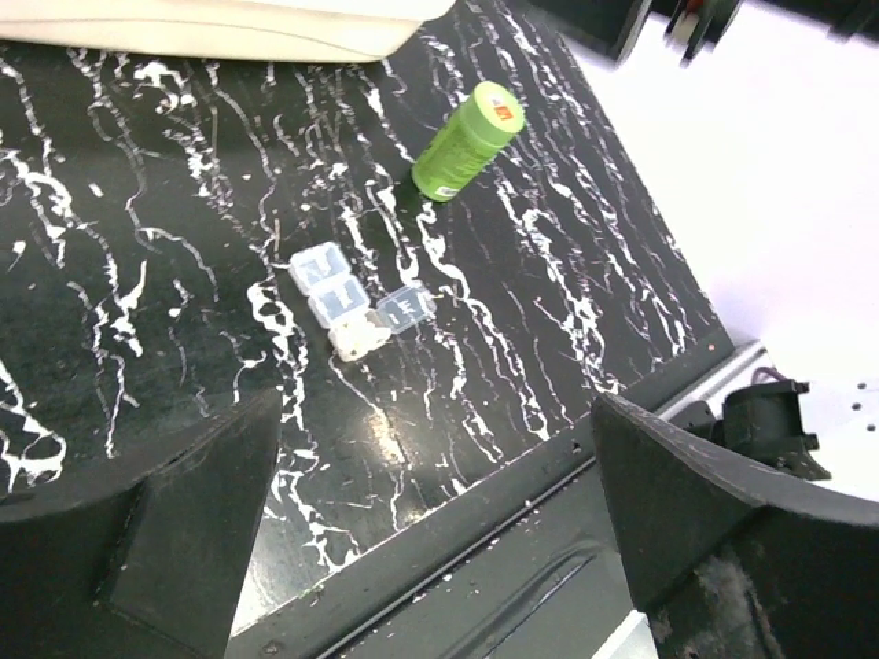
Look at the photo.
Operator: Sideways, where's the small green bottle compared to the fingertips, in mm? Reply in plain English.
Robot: It comes to 34 mm to the right.
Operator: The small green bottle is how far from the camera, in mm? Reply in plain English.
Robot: Approximately 422 mm.
